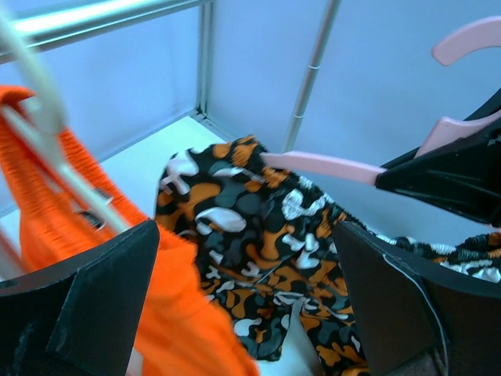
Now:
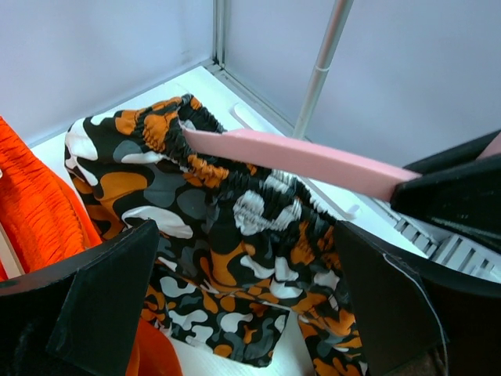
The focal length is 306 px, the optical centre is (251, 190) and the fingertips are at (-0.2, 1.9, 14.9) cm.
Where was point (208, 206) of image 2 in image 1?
[263, 203]
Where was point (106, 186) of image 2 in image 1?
[192, 194]
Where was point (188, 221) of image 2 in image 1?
[244, 216]
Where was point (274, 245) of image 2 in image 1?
[306, 225]
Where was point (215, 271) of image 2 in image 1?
[265, 248]
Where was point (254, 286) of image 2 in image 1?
[286, 261]
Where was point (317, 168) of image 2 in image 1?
[338, 170]
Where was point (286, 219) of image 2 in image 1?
[315, 208]
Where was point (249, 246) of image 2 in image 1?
[290, 227]
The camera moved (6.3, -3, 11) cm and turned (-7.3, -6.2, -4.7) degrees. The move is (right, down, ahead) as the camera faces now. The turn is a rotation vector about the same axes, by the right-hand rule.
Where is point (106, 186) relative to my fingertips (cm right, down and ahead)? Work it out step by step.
In image 1: (192, 194)
Lens distortion: small
Corrected for the turn = (192, 194) rotated by (7.3, 6.2, 4.7) degrees = (227, 152)
Parallax in x = 227 - 106 = 121 px
Pixels from centre = 227 - 251 = -24 px
Depth = (focal length · move right - pixels from centre · move ahead) / parallax = (306 · 6.3 - (-24) · 11) / 121 = (1927.8 - (-264)) / 121 = 2191.8 / 121 = 18.1 cm
Right of the camera = (x - centre x) · depth / focal length = (106 - 251) · 18.1 / 306 = -8.6 cm
Down from the camera = (y - centre y) · depth / focal length = (186 - 190) · 18.1 / 306 = -0.2 cm
From the fingertips = (right, down, depth) - fingertips = (-8.6, -0.2, 18.1) - (-0.2, 1.9, 14.9) = (-8.4, -2.1, 3.2) cm
Would closing now pinch that exact spot? no
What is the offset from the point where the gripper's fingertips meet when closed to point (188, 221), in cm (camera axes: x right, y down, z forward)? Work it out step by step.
In image 1: (244, 216)
Lens distortion: small
Corrected for the turn = (244, 216) rotated by (7.3, 6.2, 4.7) degrees = (277, 178)
Parallax in x = 277 - 188 = 89 px
Pixels from centre = 277 - 251 = 26 px
Depth = (focal length · move right - pixels from centre · move ahead) / parallax = (306 · 6.3 - 26 · 11) / 89 = (1927.8 - 286) / 89 = 1641.8 / 89 = 18.4 cm
Right of the camera = (x - centre x) · depth / focal length = (188 - 251) · 18.4 / 306 = -3.8 cm
Down from the camera = (y - centre y) · depth / focal length = (221 - 190) · 18.4 / 306 = 1.9 cm
From the fingertips = (right, down, depth) - fingertips = (-3.8, 1.9, 18.4) - (-0.2, 1.9, 14.9) = (-3.6, 0.0, 3.5) cm
Would closing now pinch that exact spot? no
